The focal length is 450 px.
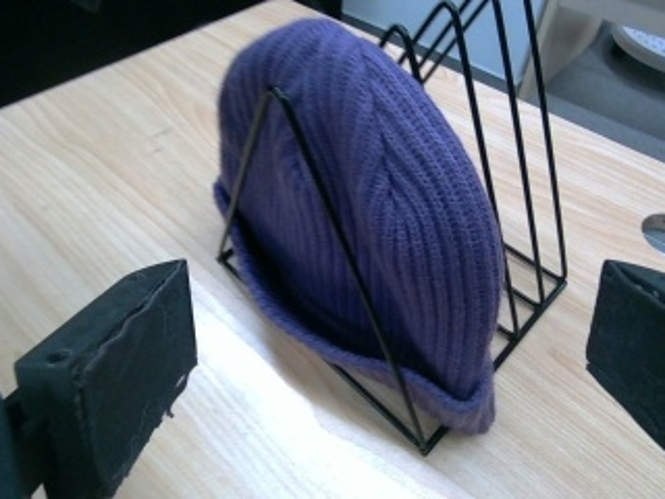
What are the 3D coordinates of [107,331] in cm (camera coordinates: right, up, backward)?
(-3.2, -1.2, -6.6)

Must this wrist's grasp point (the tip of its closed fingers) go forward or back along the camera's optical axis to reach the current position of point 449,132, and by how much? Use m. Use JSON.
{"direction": "forward", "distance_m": 0.047}

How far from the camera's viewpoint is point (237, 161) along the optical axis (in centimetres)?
24.8

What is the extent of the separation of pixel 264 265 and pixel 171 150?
0.637 feet

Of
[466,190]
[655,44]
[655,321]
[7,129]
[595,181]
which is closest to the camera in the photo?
[655,321]

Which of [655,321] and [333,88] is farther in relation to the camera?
[333,88]

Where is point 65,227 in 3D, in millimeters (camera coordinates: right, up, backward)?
(-207, 17, -358)

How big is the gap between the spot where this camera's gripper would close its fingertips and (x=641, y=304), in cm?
5.4

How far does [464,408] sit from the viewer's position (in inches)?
7.87

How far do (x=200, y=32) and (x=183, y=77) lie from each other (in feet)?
0.332

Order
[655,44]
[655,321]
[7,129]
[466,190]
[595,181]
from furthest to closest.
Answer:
[655,44] > [7,129] > [595,181] > [466,190] > [655,321]

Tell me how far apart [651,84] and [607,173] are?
1485mm

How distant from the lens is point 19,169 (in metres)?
0.402

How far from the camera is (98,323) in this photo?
0.068m

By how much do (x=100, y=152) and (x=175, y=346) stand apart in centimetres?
39.1

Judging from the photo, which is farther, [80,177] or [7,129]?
[7,129]

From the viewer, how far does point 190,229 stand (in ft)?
1.159

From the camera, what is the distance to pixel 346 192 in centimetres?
18.6

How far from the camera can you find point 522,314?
296mm

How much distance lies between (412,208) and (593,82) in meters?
1.702

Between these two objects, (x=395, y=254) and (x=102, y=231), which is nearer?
(x=395, y=254)

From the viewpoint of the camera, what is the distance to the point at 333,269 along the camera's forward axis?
8.97 inches

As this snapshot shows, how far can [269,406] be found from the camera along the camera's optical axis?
0.264 meters

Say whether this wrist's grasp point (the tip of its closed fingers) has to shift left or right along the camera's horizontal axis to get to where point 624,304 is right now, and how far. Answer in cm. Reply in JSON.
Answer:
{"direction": "right", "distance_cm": 4.0}

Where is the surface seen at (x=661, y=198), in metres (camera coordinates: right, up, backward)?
(0.275, 0.043, -0.362)

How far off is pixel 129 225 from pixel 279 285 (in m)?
0.150

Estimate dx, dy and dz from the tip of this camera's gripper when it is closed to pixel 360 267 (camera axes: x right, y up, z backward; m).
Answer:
(-0.001, -0.002, -0.096)
